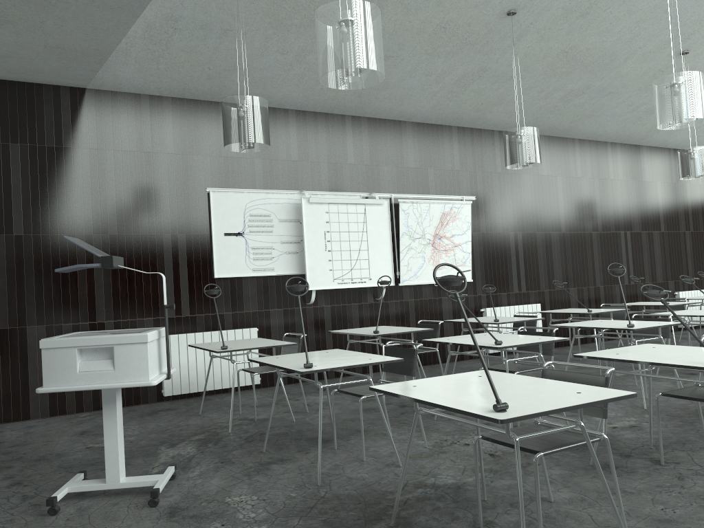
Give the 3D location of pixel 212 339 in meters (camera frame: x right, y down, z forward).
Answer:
(-1.50, 0.81, 6.56)

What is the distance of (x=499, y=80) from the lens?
762cm

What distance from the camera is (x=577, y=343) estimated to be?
939 centimetres

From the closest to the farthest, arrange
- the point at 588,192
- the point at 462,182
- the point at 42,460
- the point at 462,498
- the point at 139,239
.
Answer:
1. the point at 462,498
2. the point at 42,460
3. the point at 139,239
4. the point at 462,182
5. the point at 588,192

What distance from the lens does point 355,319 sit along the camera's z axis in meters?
7.52

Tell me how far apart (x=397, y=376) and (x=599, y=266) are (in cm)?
441

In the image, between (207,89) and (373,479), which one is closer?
(373,479)

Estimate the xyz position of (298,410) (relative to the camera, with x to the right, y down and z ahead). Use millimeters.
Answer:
(-496, 1342, 5601)

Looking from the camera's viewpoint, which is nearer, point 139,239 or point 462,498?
point 462,498

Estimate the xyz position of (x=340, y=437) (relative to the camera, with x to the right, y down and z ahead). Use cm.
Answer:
(-8, 129, 453)

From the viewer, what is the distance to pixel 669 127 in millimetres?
4960

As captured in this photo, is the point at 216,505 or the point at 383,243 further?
the point at 383,243

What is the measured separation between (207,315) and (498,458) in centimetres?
381

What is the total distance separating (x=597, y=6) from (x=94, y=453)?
6505 mm

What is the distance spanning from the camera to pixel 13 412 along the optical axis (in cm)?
570

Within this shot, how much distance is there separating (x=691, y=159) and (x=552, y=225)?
2200 mm

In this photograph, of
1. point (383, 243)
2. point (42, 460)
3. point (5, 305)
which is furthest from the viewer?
point (383, 243)

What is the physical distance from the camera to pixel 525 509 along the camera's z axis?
2980 mm

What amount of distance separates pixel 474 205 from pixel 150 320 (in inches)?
183

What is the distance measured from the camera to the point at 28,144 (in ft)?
19.4

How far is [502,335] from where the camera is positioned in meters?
4.94

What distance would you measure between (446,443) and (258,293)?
3.33 meters

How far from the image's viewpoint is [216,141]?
269 inches
